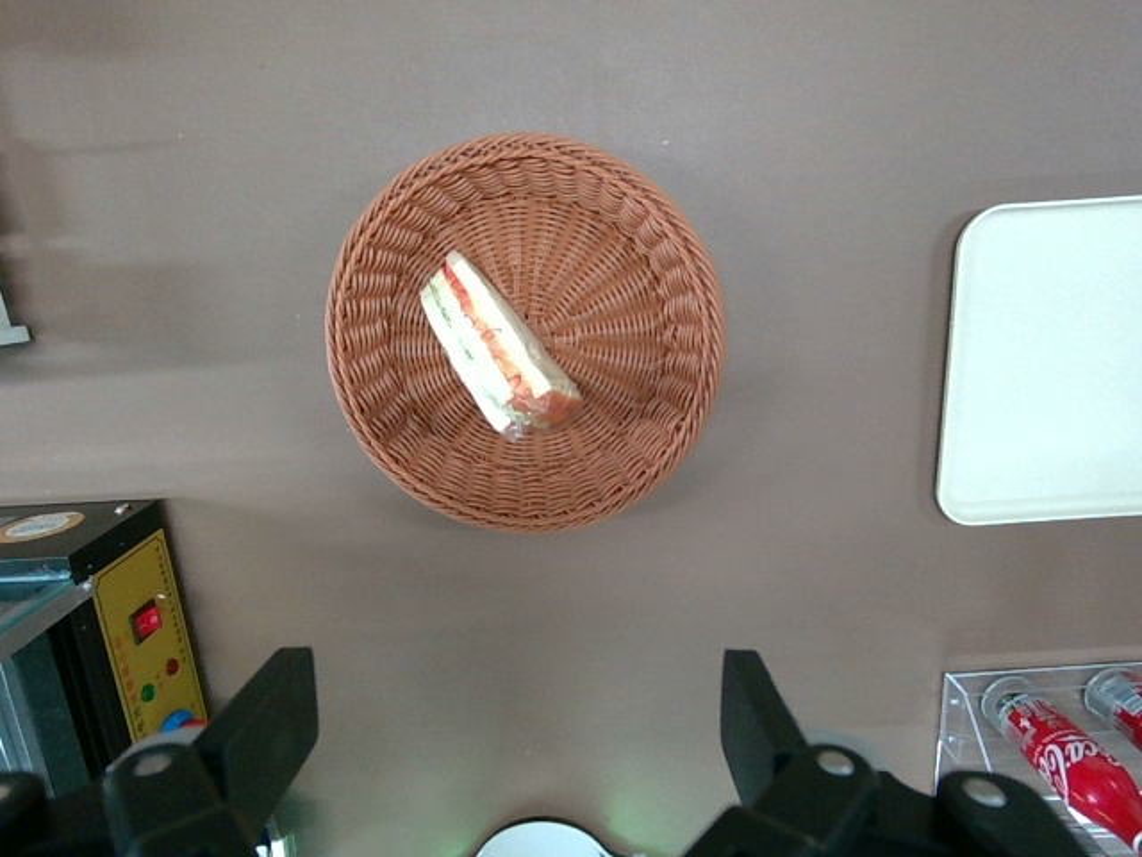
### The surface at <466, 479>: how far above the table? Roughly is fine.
29 millimeters

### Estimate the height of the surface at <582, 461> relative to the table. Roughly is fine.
16 millimeters

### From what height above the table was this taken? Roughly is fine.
565 millimeters

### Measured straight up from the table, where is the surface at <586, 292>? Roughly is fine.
17 millimeters

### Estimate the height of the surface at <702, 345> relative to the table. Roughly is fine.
55 millimeters

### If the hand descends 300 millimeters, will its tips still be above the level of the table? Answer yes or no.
yes

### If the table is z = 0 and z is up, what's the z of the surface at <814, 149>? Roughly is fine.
0 millimeters

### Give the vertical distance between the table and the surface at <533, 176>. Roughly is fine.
34 millimeters

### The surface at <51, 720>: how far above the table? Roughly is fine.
139 millimeters

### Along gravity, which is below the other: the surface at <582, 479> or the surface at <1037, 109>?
the surface at <1037, 109>

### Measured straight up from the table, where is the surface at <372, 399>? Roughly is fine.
39 millimeters

